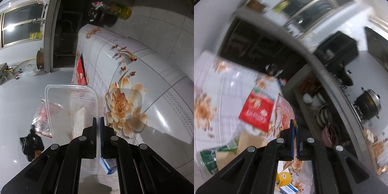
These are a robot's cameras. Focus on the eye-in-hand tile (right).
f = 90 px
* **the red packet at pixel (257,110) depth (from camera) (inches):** 15.4
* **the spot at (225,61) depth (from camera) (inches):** 16.0
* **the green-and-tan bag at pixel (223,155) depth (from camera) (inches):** 5.8
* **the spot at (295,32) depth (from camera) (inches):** 47.0
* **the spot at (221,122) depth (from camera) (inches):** 9.6
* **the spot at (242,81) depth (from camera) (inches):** 17.0
